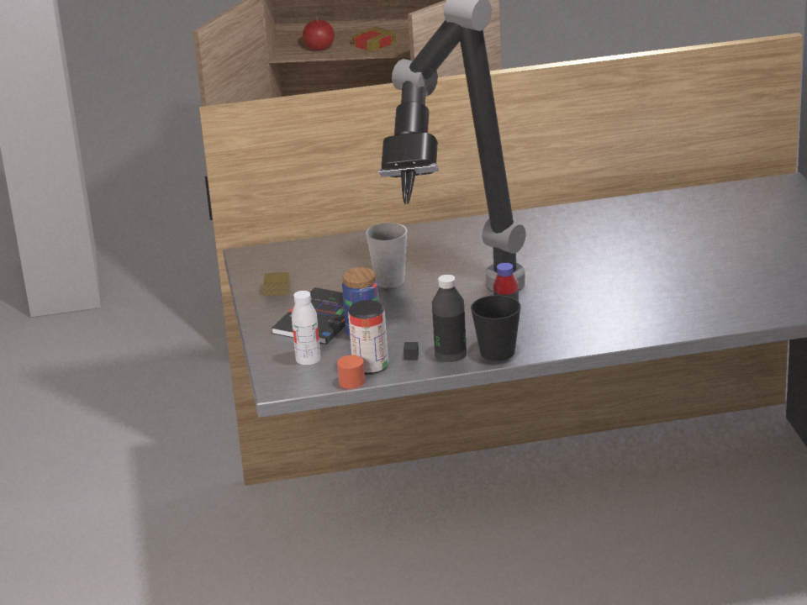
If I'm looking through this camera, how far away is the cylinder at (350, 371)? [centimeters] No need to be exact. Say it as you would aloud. Three hundred twenty-nine centimetres.
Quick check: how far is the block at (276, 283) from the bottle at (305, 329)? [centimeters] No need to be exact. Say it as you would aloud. Twenty-nine centimetres.
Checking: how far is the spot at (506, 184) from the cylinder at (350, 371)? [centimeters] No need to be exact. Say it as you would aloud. Fifty centimetres.
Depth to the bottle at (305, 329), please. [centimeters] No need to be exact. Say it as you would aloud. Three hundred thirty-five centimetres.
